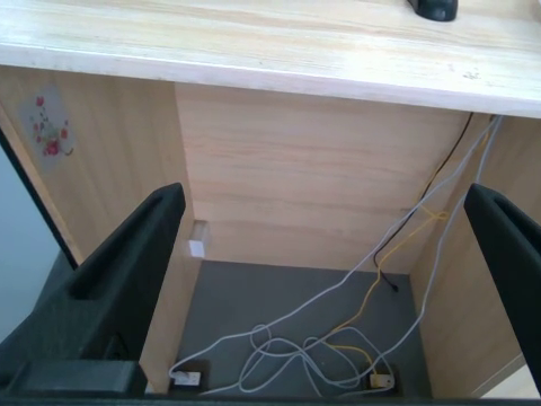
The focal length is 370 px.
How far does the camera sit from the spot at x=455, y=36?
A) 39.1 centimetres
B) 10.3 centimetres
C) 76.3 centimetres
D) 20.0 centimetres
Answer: A
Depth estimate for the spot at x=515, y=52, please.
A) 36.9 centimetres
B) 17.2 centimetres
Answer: A
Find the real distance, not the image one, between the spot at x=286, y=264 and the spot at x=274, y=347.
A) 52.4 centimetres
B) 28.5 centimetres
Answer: B
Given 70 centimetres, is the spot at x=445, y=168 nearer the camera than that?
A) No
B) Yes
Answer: A
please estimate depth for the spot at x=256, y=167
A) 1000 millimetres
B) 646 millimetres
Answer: A
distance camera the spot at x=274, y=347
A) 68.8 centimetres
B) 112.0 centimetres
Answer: B
